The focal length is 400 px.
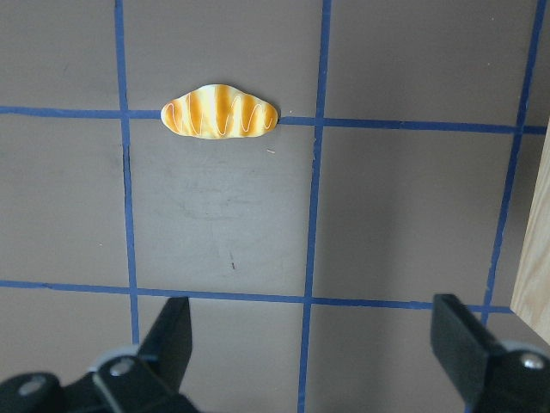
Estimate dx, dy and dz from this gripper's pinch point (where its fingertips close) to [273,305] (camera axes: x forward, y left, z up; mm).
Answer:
(394, 23, -100)

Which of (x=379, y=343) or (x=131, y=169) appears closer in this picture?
(x=131, y=169)

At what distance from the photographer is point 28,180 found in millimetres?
522

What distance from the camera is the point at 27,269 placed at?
55.4cm

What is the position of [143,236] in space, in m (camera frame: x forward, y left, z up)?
(0.535, 0.185, -0.041)

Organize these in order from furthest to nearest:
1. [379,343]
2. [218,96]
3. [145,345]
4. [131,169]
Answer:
1. [379,343]
2. [131,169]
3. [218,96]
4. [145,345]

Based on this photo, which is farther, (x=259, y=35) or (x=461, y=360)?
(x=259, y=35)

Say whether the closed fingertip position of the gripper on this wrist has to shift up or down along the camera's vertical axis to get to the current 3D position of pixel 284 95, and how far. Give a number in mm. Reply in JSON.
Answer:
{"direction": "up", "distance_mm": 170}

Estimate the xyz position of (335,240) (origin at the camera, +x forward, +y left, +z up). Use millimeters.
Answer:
(527, -70, -46)

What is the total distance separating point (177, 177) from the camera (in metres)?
0.514

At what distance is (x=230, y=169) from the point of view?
509mm

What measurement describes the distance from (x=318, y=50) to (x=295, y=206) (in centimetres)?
19.0

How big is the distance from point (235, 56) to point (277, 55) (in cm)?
5.0

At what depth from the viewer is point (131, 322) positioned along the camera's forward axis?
56.8 cm

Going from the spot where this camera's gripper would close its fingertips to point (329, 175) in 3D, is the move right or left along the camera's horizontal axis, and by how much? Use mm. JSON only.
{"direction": "right", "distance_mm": 48}

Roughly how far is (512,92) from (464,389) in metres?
0.457

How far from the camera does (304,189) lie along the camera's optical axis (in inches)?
20.14

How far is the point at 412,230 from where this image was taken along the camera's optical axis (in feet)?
1.704

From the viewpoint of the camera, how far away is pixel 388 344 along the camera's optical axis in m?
0.561

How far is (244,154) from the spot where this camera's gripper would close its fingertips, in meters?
0.363

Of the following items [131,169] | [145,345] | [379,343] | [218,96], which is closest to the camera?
[145,345]

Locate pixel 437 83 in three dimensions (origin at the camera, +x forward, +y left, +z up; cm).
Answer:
(47.4, -18.4, 14.4)

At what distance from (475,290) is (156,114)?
47.2cm

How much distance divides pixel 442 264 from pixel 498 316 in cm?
11.1

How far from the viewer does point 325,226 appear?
1.716 ft

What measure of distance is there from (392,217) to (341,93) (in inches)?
6.64

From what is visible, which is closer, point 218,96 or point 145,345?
point 145,345
